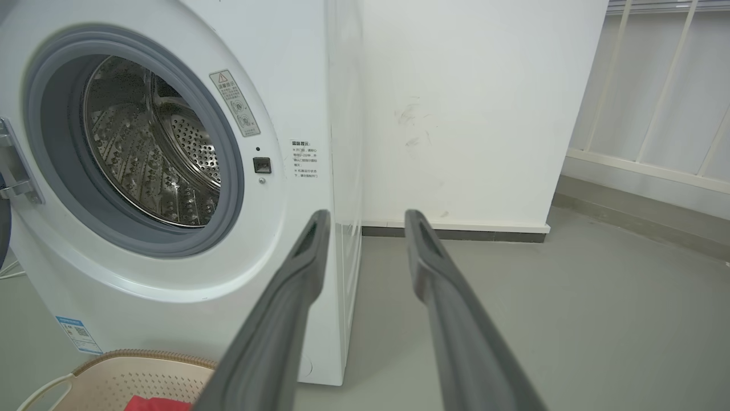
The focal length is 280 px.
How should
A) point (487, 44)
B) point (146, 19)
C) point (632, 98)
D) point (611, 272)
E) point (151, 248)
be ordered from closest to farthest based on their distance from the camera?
point (146, 19)
point (151, 248)
point (487, 44)
point (611, 272)
point (632, 98)

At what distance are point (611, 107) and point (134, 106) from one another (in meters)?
1.803

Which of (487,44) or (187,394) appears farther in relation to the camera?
(487,44)

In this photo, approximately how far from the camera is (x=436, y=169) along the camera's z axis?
0.976 metres

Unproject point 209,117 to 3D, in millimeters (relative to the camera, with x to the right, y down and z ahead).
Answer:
(-200, -110, 361)

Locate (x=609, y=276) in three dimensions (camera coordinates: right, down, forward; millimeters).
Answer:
(793, 240, 889)

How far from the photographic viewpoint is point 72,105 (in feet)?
1.435

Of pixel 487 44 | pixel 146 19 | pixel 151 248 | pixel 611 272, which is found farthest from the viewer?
pixel 611 272

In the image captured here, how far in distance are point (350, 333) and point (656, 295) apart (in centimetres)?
91.7

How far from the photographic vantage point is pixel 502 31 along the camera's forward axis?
2.578 feet

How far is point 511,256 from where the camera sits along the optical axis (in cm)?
99.4

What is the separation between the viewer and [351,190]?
1.936 feet

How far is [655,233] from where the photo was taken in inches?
43.02

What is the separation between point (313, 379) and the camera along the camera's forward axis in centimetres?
57.2

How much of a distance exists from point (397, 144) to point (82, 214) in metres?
0.793

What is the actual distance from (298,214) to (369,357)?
1.480ft

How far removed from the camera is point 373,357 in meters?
0.660

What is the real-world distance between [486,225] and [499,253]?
11.1 centimetres

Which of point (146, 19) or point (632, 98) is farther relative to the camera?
point (632, 98)

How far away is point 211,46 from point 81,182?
0.367m

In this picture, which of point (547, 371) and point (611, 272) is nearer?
point (547, 371)

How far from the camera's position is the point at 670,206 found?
121.8 cm

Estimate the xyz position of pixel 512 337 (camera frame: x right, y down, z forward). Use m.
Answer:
(0.371, 0.337, 0.698)
